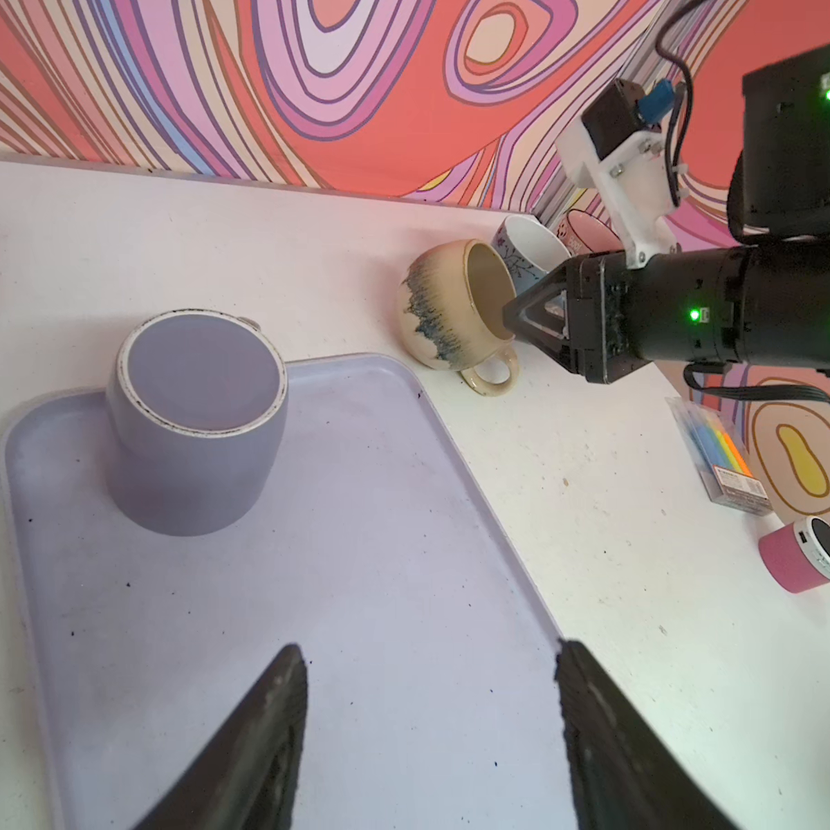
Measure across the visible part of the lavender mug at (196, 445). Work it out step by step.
Actual span ≈ 11.4 cm
Edge pixels: (196, 309), (196, 535)
Apparent span = 535 - 309 = 226 px
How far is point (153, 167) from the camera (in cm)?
43.9
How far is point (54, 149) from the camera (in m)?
0.389
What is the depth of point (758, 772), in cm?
35.2
